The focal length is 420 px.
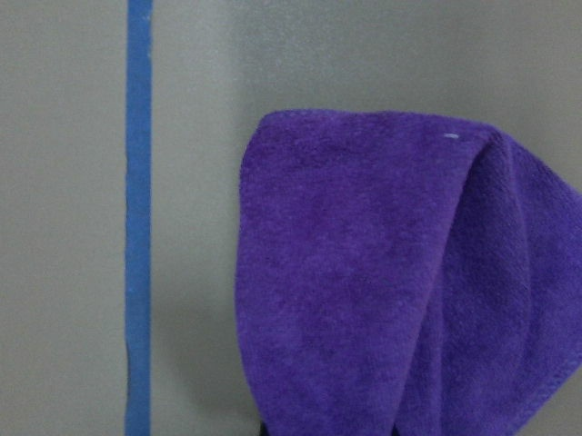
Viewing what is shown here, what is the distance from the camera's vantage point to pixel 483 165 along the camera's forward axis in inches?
5.82

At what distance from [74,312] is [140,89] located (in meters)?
0.09

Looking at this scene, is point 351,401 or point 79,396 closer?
point 351,401

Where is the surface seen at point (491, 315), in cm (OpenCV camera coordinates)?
(7.2, 3.6, 15.2)

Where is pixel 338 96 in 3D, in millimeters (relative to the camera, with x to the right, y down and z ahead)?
(18, -47, 164)

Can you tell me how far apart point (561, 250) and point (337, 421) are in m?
0.10

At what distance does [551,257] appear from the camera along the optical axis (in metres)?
0.15

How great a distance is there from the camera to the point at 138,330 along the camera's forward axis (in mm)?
163

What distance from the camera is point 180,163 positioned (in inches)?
6.45

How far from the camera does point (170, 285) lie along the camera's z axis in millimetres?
163

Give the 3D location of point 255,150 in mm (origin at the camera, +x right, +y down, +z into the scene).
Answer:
(-14, -25, 158)

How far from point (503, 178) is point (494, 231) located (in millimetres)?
19

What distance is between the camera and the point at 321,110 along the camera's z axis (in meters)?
0.16

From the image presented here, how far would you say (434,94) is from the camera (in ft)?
0.54

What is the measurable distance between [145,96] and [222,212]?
0.05m

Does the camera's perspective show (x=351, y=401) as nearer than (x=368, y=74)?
Yes

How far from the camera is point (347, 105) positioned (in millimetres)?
164

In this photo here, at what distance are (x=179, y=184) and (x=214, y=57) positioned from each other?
0.05m

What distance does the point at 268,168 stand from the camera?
156mm

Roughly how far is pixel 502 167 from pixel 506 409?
8.8cm

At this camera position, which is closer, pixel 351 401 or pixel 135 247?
pixel 351 401
